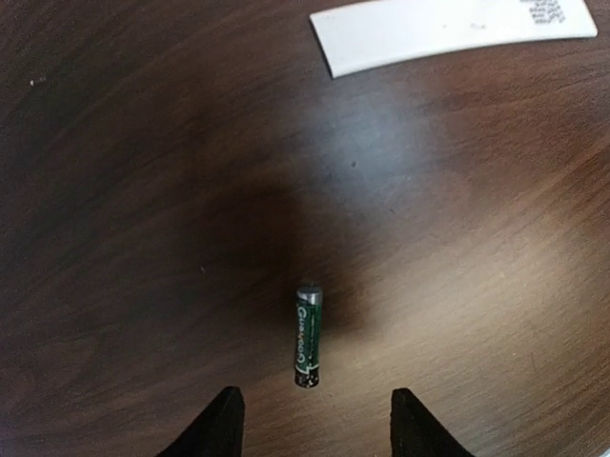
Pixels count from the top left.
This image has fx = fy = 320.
How far back from the lens is point (x=446, y=43), in millimeters? No need to be exact. Tell me briefly.
109 millimeters.

Tell me how far it is between point (x=147, y=425) and point (x=464, y=104). Report lengths in millimeters. No need to be exact. Tell me briefly.
I'd say 223 millimeters.

Which one's further back, point (x=292, y=435) or point (x=464, y=104)? Tell me briefly.
Point (x=292, y=435) is the more distant one.

What is the distance between point (x=446, y=43) and point (x=67, y=251), measured point to point, in millimeters? No need to be exact. Tell me briefly.
They're about 197 millimeters apart.

Find the depth of point (x=271, y=176). Report lengths in millimeters. No need to be exact. Tell me briefly.
Roughly 120 millimeters from the viewpoint.

